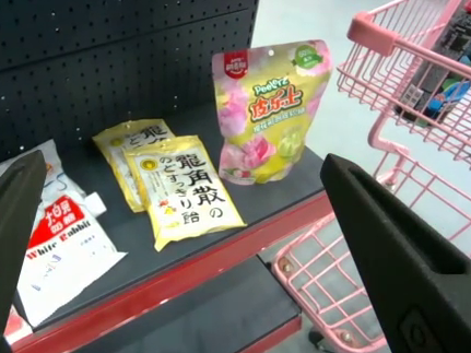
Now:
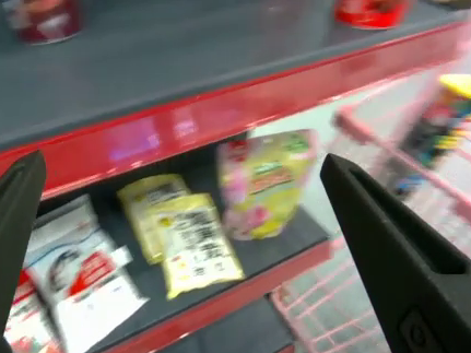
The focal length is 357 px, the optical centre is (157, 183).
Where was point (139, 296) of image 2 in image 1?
[114, 250]
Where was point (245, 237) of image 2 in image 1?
[244, 181]
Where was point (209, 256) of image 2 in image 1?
[203, 200]
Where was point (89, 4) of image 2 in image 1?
out of view
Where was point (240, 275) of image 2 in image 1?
[242, 222]
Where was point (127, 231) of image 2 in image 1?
[106, 178]
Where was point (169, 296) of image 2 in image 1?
[157, 246]
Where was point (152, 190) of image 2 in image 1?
[133, 134]
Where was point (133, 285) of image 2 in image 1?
[111, 237]
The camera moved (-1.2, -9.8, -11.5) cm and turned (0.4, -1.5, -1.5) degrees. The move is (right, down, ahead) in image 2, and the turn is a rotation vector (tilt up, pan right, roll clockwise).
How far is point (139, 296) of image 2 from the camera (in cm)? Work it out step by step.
Same point in image 1: (114, 250)
Lens distortion: small
Corrected for the turn = (114, 250) rotated by (-0.4, 1.5, 1.5) degrees = (122, 251)
Shift in y = 251 - 296 = -45 px
Pixels from centre = 251 - 183 = 68 px
Depth = (focal length · move down - pixels from centre · move ahead) / shift = (357 · (-9.8) - 68 · (-11.5)) / (-45) = (-3498.6 - (-782)) / (-45) = -2716.6 / (-45) = 60.4 cm
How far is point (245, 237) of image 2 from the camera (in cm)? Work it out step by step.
Same point in image 1: (244, 181)
Lens distortion: small
Corrected for the turn = (244, 181) rotated by (-0.4, 1.5, 1.5) degrees = (254, 186)
Shift in y = 186 - 237 = -51 px
Pixels from centre = 186 - 183 = 3 px
Depth = (focal length · move down - pixels from centre · move ahead) / shift = (357 · (-9.8) - 3 · (-11.5)) / (-51) = (-3498.6 - (-34.5)) / (-51) = -3464.1 / (-51) = 67.9 cm
